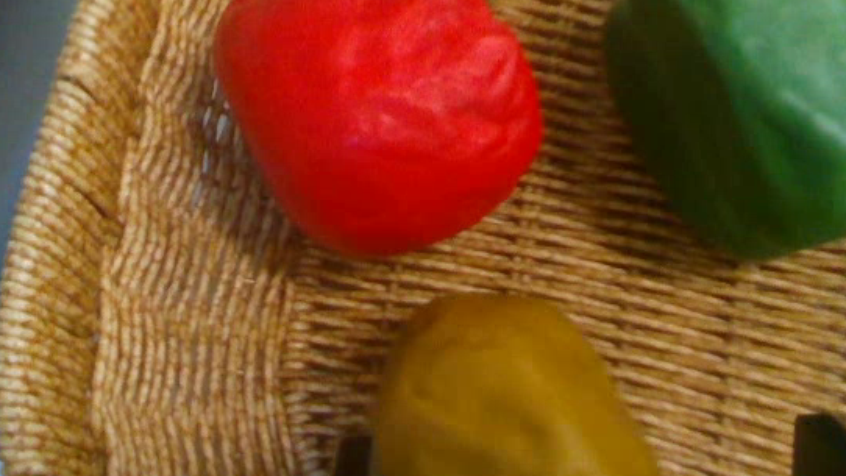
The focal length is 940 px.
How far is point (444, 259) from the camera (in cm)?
25.9
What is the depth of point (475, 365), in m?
0.199
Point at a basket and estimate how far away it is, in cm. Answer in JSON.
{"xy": [191, 353], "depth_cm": 23.7}
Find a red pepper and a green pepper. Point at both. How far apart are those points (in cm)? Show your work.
Red pepper: at (381, 89), depth ~ 20.1 cm
Green pepper: at (756, 41), depth ~ 20.5 cm
Difference across the image ~ 8.1 cm
Depth difference = 20.5 - 20.1 = 0.4 cm
Total distance = sqrt(difference across the image**2 + depth difference**2) = sqrt(8.1**2 + 0.4**2) = 8.1 cm
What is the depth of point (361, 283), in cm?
25.7
